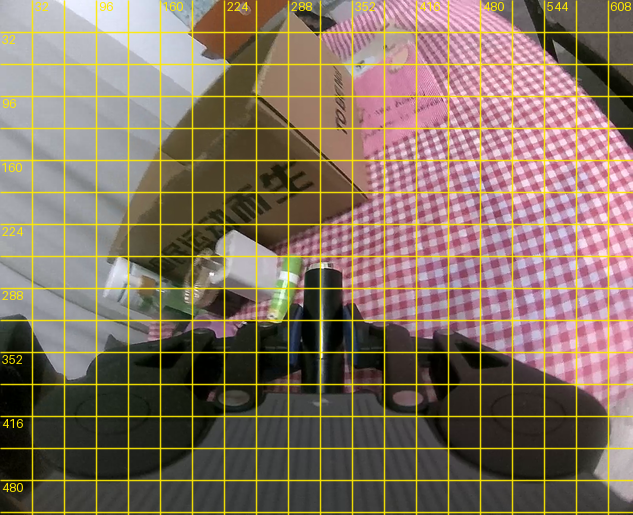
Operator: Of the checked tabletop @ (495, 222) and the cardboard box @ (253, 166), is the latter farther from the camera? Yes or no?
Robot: Yes.
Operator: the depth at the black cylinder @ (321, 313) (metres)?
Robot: About 0.133 m from the camera.
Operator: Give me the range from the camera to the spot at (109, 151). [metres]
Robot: The camera is 1.107 m from the spot at (109, 151).
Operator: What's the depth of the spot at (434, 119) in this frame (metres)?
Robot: Approximately 0.203 m.
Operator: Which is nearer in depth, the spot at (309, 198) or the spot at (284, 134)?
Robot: The closer one is the spot at (284, 134).
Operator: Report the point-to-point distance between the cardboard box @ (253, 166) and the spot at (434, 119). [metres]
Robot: roughly 0.141 m
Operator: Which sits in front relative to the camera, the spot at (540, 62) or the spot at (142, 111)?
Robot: The spot at (540, 62).
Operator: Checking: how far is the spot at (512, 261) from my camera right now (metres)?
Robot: Depth: 0.129 m.
